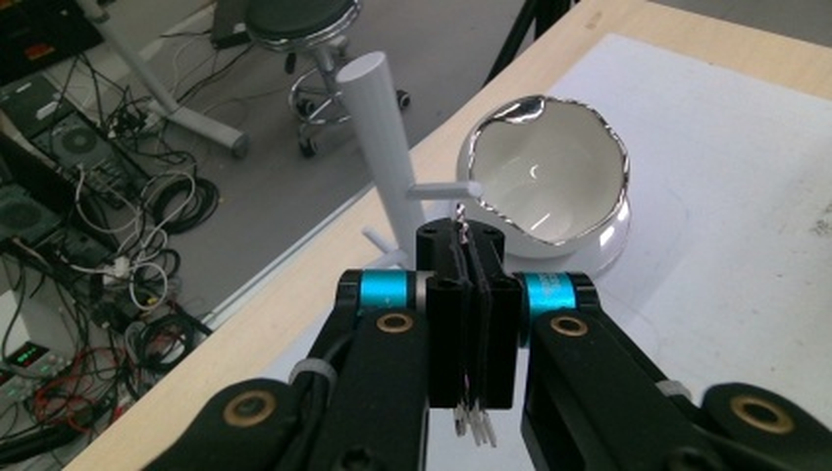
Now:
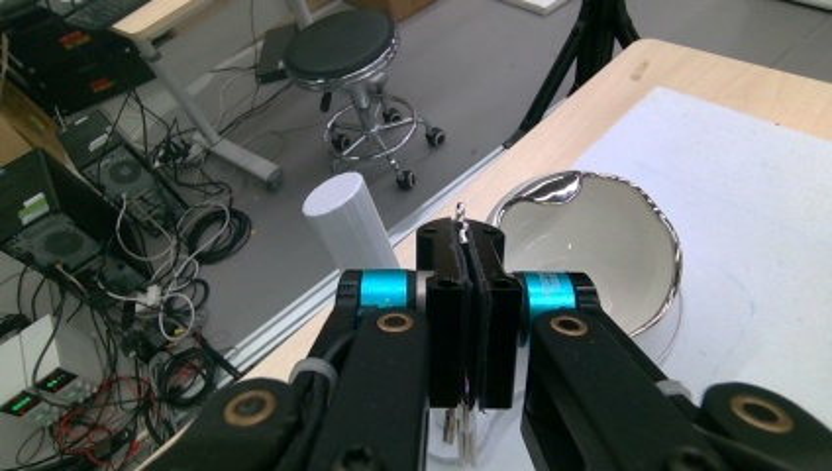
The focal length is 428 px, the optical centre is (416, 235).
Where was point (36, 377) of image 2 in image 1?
[5, 352]
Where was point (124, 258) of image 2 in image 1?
[87, 230]
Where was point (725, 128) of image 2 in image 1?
[667, 68]
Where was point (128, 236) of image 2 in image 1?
[88, 208]
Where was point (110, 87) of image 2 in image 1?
[52, 52]
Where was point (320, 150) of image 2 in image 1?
[286, 115]
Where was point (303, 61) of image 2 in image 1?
[265, 21]
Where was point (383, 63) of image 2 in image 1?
[347, 23]
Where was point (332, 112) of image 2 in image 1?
[297, 75]
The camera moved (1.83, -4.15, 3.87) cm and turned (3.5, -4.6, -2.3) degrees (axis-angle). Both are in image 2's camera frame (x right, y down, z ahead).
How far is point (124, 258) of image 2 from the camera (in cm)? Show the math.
In image 1: (87, 230)
Lens distortion: small
Without the rotation = (87, 230) rotated by (-3.5, 4.6, 2.3) degrees = (138, 244)
Shift in x = 138 - 124 = 14 px
Pixels from centre = 138 - 416 = -278 px
Depth = (focal length * move right - pixels from centre * move ahead) / shift = (428 * 1.83 - (-278) * 3.87) / 14 = (783.24 - (-1075.86)) / 14 = 1859.1 / 14 = 132.8 cm
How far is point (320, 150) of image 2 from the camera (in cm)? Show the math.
In image 1: (286, 115)
Lens distortion: small
Without the rotation = (286, 115) rotated by (-3.5, 4.6, 2.3) degrees = (329, 141)
Shift in x = 329 - 320 = 9 px, too small to triangulate
Depth by eye ≈ 158.7 cm
